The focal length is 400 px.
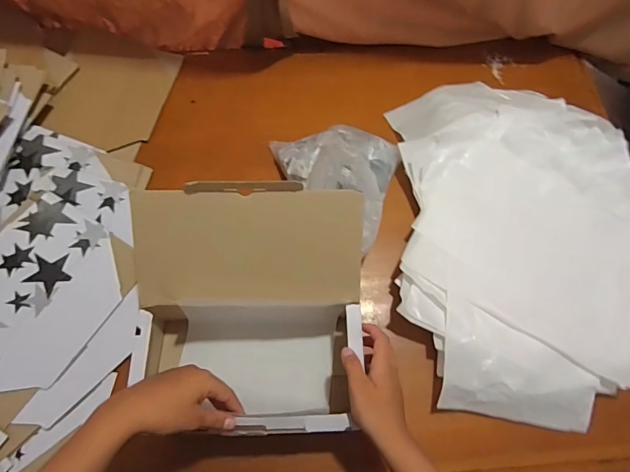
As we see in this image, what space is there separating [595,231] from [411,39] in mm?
491

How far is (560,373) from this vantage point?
548mm

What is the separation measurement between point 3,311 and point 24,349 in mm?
59

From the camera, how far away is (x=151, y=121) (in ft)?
2.424

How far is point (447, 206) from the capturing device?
2.119ft

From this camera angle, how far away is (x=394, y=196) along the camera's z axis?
26.73 inches

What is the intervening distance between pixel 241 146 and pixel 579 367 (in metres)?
0.621

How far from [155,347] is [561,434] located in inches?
22.86

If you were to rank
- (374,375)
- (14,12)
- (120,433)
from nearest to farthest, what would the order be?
(120,433) < (374,375) < (14,12)

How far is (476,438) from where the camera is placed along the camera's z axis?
565mm

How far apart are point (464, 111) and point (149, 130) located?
567mm

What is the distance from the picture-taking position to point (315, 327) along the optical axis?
60.4 cm

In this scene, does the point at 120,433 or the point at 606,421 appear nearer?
the point at 120,433

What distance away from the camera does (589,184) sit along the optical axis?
654mm

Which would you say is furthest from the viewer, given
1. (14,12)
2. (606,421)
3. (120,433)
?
(14,12)

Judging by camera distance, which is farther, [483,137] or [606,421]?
[483,137]

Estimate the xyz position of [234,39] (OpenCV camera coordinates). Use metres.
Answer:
(-0.161, -0.393, 0.805)

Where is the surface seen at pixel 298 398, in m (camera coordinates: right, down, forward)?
(-0.023, 0.225, 0.558)

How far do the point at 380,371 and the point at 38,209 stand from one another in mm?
534

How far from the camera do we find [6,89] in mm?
630

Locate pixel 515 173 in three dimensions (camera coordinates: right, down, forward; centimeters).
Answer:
(33.7, -10.4, 67.4)

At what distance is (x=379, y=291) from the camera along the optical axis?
2.030 feet

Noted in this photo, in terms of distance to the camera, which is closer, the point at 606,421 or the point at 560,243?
the point at 606,421
